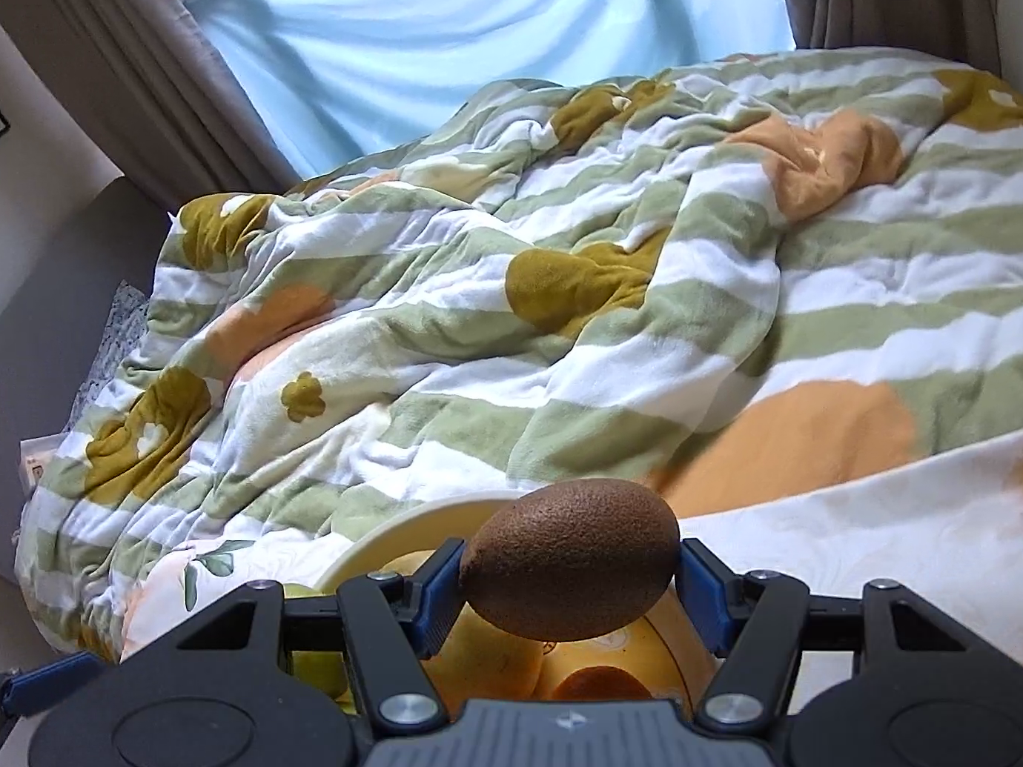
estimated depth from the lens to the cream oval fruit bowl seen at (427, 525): 213 mm
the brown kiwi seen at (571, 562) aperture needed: 49 mm
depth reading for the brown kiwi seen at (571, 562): 112 mm
